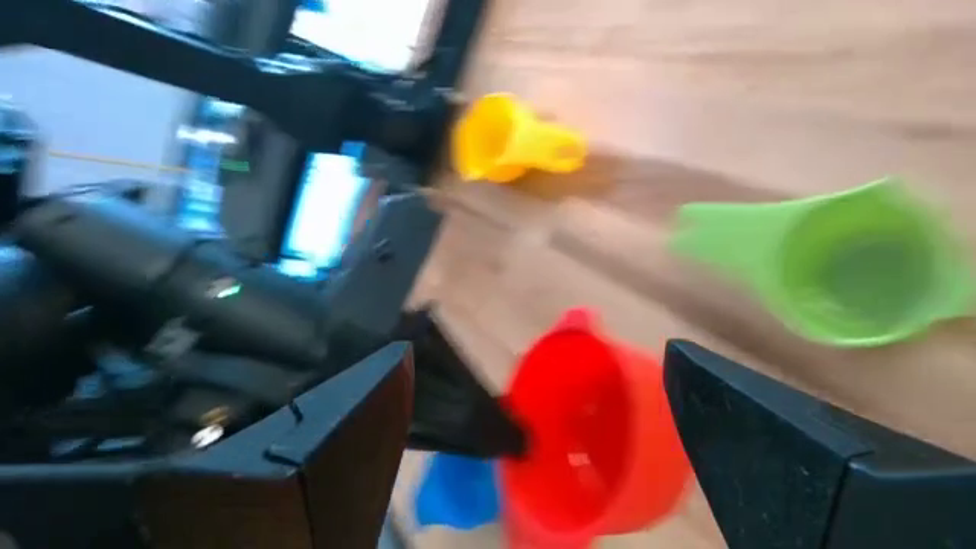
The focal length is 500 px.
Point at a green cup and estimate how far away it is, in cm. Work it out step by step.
Position in the image: (848, 258)
Opposite edges: (813, 197), (832, 344)
Size in pixels = sqrt((832 - 813)^2 + (344 - 197)^2) = 148 px
Actual size ≈ 6.5 cm
Depth = focal length * actual size / size in pixels = 500 * 6.5 / 148 = 22.0 cm
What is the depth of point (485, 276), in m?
0.455
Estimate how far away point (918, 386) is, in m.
0.208
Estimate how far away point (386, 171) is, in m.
0.592
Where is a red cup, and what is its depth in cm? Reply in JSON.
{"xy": [595, 482], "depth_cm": 21.2}
